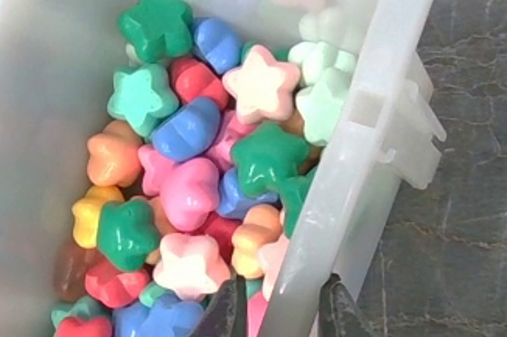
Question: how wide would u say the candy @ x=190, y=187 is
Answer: 0.8 in.

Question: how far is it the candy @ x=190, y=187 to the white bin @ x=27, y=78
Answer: 2.2 in.

